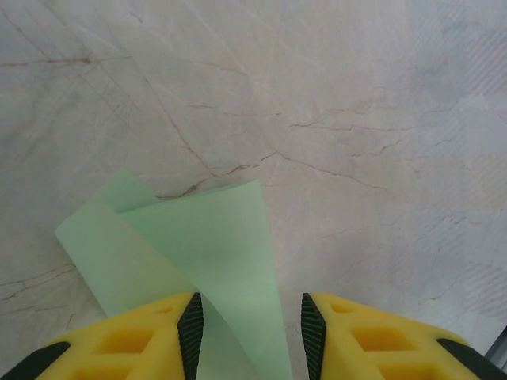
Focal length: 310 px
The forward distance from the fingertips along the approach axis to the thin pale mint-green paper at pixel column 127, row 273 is 1.4 centimetres.
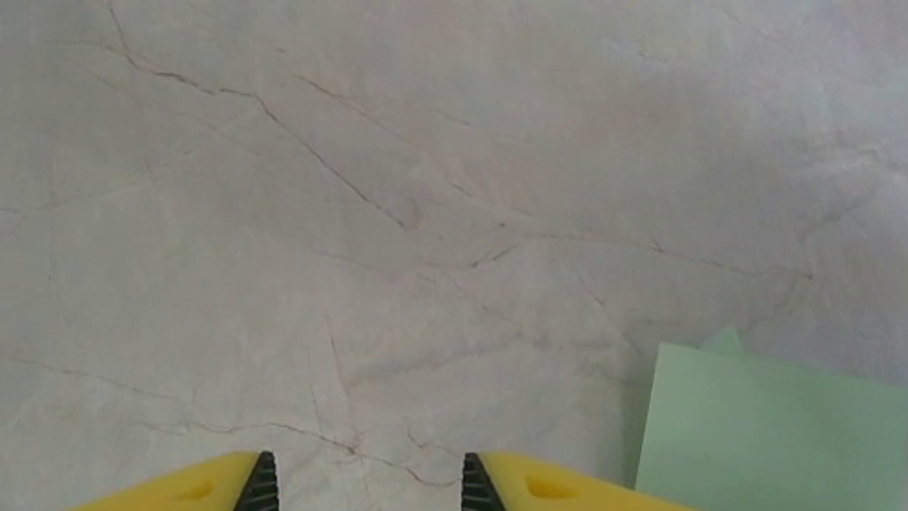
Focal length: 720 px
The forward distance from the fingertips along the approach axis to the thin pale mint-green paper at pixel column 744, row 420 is 13.5 centimetres.
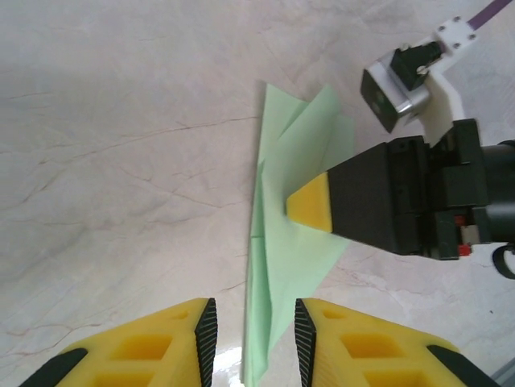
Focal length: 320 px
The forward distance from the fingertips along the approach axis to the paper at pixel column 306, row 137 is 16.2 centimetres.
